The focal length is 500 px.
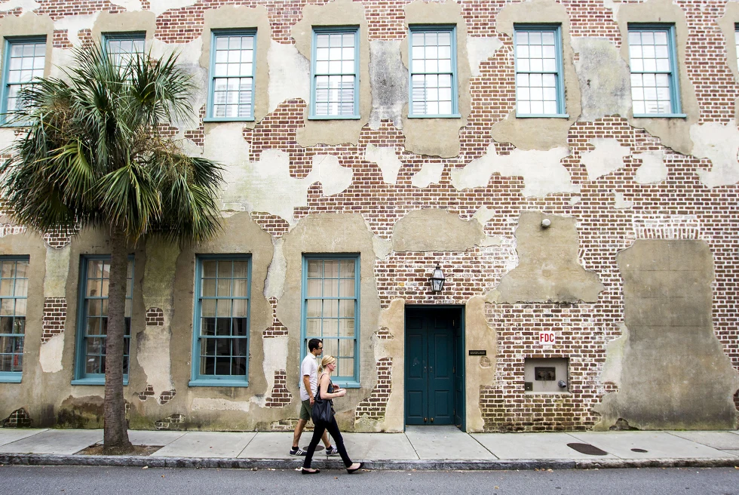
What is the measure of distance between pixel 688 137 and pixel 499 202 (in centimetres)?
383

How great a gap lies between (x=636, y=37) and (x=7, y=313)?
533 inches

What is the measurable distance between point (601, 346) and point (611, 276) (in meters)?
1.30

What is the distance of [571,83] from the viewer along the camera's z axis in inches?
379

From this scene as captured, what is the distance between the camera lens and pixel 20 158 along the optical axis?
748cm

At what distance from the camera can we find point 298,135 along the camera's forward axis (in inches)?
380

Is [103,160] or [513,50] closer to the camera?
[103,160]

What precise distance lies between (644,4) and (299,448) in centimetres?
1040

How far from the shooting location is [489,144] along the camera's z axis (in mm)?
9531

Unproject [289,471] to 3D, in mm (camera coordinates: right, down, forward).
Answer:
(-1103, 3110, 6953)

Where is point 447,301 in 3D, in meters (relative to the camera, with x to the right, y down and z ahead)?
(1.43, 0.99, 9.20)

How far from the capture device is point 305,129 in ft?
31.7

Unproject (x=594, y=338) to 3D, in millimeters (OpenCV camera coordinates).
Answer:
(4095, 1653, 9125)

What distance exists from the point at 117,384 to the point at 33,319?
322 centimetres

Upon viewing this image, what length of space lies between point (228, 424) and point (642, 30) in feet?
35.9

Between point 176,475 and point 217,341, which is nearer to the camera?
point 176,475

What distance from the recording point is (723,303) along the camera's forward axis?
9.19m

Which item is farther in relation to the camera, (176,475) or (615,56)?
(615,56)

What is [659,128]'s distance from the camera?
9.54 metres

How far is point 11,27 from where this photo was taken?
10266 millimetres

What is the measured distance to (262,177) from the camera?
960 centimetres
